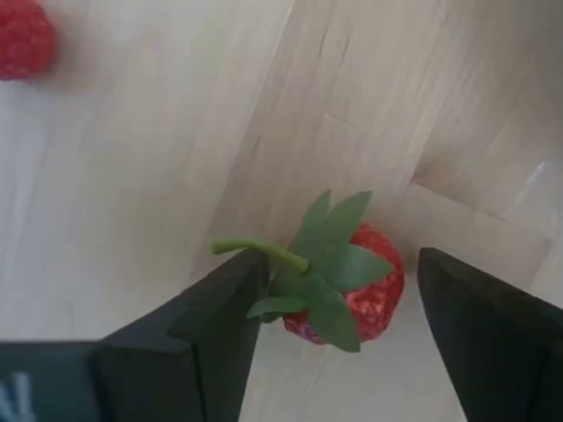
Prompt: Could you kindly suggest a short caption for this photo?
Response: A gripper reaches for a leafy strawberry on a pale wooden surface.

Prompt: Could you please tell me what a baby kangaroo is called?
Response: A baby kangaroo is called a joey.

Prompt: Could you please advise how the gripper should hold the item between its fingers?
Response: Gently, by its sides.

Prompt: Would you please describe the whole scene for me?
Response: A red strawberry with green leaves and a stem sits on a pale wood-grain surface, between two dark gripper fingers. Another bumpy red object is partly visible in the top left corner.

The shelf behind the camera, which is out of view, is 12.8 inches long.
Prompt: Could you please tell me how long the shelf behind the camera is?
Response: The shelf is 12.8 inches long.

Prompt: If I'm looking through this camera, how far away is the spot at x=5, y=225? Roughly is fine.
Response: 4 inches

